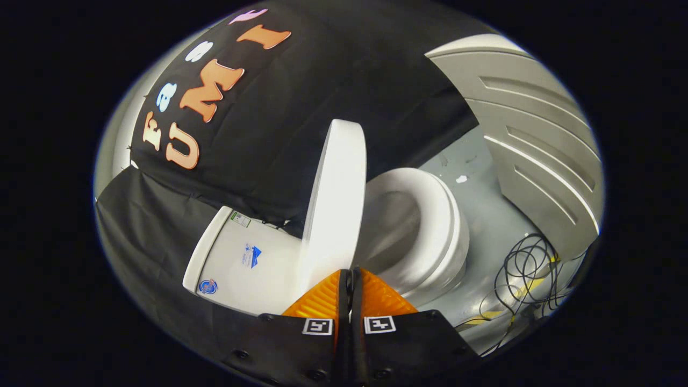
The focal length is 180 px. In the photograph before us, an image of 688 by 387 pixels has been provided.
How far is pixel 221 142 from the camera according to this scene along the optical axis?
786 mm

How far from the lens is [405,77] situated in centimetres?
64.1

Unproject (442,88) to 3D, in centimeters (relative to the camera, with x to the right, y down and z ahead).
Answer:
(50.7, -69.9, 66.6)

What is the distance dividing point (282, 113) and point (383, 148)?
59.8cm

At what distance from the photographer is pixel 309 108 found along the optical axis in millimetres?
748

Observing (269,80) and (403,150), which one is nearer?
(269,80)

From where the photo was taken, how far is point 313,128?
0.83 metres

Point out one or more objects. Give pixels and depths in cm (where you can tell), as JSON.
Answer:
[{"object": "raised toilet lid", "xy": [335, 199]}, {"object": "pale grey floor", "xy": [487, 215], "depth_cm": 42.6}, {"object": "white toilet", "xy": [424, 237]}]

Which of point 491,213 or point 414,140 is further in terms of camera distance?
point 414,140

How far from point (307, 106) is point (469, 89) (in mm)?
774

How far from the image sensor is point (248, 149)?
2.828 feet

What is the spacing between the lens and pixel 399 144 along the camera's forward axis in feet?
3.10

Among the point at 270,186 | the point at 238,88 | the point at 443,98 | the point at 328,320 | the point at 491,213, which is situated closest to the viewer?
the point at 328,320

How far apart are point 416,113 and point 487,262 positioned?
2.852ft

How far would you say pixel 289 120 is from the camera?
2.556ft

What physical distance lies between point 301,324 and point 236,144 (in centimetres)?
107.7

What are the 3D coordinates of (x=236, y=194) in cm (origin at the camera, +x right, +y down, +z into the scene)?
(-81.5, -5.4, 109.5)

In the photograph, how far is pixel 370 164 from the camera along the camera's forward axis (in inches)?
40.78
